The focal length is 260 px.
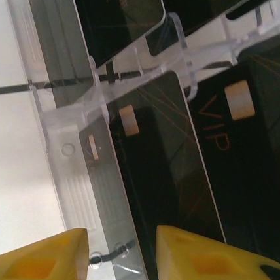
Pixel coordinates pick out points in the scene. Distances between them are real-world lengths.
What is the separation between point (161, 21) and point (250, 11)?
0.03 meters

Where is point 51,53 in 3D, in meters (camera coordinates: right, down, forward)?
(-0.044, -0.042, 0.125)

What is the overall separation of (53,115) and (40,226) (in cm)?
6.0

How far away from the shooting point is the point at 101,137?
11.3cm

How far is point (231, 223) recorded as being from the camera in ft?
0.31

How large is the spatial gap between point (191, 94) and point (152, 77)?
0.02 metres

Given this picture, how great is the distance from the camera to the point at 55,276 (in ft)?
0.19

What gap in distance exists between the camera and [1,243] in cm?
12.9

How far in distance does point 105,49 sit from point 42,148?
6.7 cm

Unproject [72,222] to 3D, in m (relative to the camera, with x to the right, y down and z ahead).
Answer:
(-0.037, 0.045, 0.137)

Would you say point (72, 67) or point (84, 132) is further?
point (84, 132)

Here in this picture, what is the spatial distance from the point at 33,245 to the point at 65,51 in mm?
78

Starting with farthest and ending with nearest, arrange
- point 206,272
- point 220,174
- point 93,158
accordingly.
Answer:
point 93,158 > point 220,174 > point 206,272

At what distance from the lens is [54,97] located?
13.6 centimetres

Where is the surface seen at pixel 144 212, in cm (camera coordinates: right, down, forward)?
(0.2, 2.9, 10.2)

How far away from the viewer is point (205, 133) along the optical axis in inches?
3.72

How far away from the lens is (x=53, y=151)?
0.14 meters

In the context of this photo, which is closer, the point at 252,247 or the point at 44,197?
the point at 252,247

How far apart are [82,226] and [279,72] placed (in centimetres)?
11.4

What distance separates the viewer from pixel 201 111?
94 millimetres

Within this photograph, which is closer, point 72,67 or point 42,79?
point 72,67

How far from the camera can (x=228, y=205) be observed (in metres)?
0.10

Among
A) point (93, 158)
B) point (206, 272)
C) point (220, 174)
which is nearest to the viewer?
point (206, 272)
